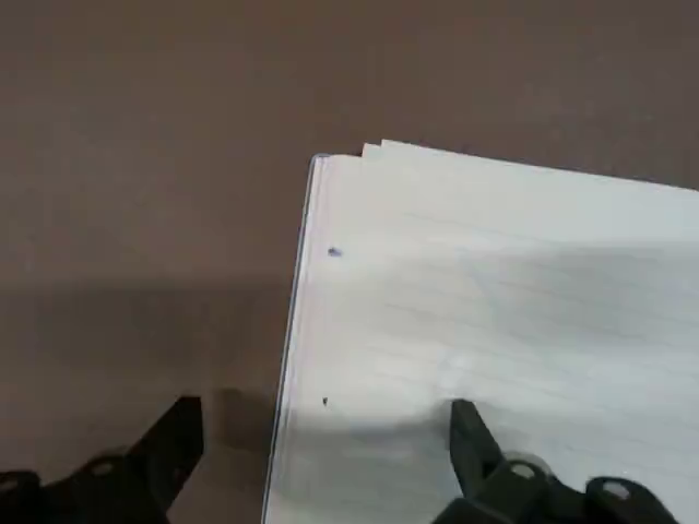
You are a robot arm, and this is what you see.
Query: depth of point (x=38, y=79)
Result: 15.9 centimetres
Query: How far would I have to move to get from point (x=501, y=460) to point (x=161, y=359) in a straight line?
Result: 12.3 centimetres
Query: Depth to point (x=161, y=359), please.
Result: 15.9 centimetres
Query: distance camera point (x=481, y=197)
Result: 14.2 centimetres
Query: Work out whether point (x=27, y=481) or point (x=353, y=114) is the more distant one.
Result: Point (x=353, y=114)
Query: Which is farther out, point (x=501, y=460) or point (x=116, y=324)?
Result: Point (x=116, y=324)
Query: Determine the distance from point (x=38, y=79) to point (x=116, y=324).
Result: 9.8 centimetres
